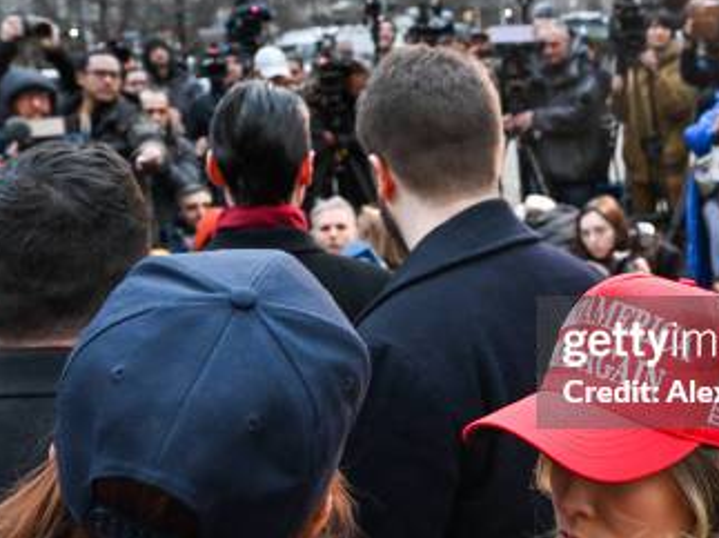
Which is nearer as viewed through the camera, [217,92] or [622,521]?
[622,521]

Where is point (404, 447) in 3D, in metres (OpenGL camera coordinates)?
(0.09, -0.35, -1.94)

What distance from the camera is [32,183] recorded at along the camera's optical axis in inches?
82.1

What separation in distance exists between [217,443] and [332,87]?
6.49 meters

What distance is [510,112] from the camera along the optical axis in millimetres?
7628

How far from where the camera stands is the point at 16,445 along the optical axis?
1.82 m

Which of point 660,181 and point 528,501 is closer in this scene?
point 528,501

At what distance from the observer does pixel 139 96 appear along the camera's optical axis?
790cm

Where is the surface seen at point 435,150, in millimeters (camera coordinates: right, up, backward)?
(183, 287, -2354)

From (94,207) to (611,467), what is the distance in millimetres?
1218

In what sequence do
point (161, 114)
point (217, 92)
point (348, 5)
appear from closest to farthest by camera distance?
1. point (161, 114)
2. point (217, 92)
3. point (348, 5)

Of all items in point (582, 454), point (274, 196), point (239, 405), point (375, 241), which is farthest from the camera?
point (375, 241)

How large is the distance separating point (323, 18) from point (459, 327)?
34.7 meters

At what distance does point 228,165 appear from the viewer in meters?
3.02

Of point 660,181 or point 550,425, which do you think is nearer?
point 550,425

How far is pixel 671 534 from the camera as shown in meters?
1.46

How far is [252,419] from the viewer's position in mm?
1130

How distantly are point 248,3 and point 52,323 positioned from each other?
6555 millimetres

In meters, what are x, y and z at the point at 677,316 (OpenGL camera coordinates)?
(0.49, -0.07, -1.51)

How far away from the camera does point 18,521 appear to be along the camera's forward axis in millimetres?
1253

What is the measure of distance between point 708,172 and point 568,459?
481 cm

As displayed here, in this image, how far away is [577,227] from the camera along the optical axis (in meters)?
4.93

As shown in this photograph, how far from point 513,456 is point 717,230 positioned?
14.1 feet
